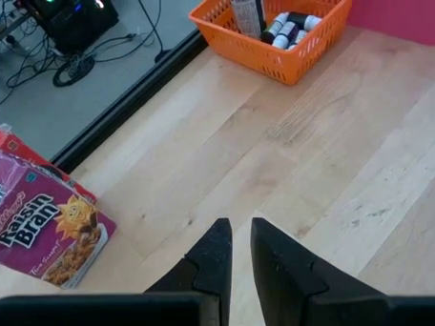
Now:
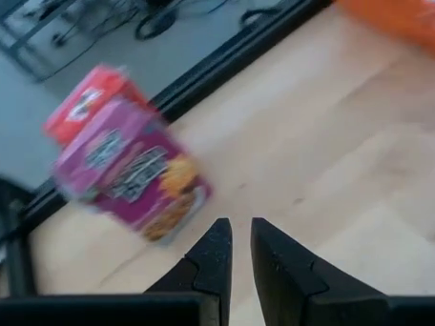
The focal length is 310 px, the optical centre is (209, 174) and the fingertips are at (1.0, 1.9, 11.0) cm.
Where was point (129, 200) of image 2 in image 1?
[22, 248]
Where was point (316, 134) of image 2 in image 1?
[201, 160]
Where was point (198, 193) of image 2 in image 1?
[102, 230]
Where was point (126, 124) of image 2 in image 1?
[7, 176]
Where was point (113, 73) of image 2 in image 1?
out of view
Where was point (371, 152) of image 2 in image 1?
[246, 167]
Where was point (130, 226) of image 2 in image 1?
[29, 273]
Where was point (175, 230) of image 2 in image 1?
[81, 269]
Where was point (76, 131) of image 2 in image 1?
out of view
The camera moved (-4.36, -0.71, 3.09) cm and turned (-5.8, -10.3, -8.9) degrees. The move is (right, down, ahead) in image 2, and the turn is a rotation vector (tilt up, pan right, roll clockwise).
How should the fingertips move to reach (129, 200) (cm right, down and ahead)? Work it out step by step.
In image 1: (22, 248)
Lens distortion: small
With the camera's turn undone = (22, 248) rotated by (5.8, 10.3, 8.9) degrees = (87, 188)
Shift in x = 87 - 129 = -42 px
Pixels from centre = 87 - 209 = -122 px
Depth = (focal length * move right - pixels from centre * move ahead) / shift = (310 * (-4.36) - (-122) * 3.09) / (-42) = (-1351.6 - (-376.98)) / (-42) = -974.62 / (-42) = 23.2 cm
Right of the camera = (x - centre x) * depth / focal length = (129 - 209) * 23.2 / 310 = -6.0 cm
Down from the camera = (y - centre y) * depth / focal length = (200 - 174) * 23.2 / 310 = 1.9 cm
From the fingertips = (right, down, depth) - fingertips = (-6.0, 1.9, 23.2) - (1.0, 1.9, 11.0) = (-7.0, 0.0, 12.2) cm
Would the fingertips close on that exact spot? no
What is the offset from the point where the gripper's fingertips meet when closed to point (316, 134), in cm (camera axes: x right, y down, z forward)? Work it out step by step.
In image 1: (201, 160)
Lens distortion: small
With the camera's turn undone = (201, 160) rotated by (5.8, 10.3, 8.9) degrees = (262, 131)
Shift in x = 262 - 316 = -54 px
Pixels from centre = 262 - 209 = 53 px
Depth = (focal length * move right - pixels from centre * move ahead) / shift = (310 * (-4.36) - 53 * 3.09) / (-54) = (-1351.6 - 163.77) / (-54) = -1515.37 / (-54) = 28.1 cm
Right of the camera = (x - centre x) * depth / focal length = (316 - 209) * 28.1 / 310 = 9.7 cm
Down from the camera = (y - centre y) * depth / focal length = (134 - 174) * 28.1 / 310 = -3.6 cm
From the fingertips = (right, down, depth) - fingertips = (9.7, -3.6, 28.1) - (1.0, 1.9, 11.0) = (8.7, -5.5, 17.1) cm
Would the fingertips close on that exact spot? no
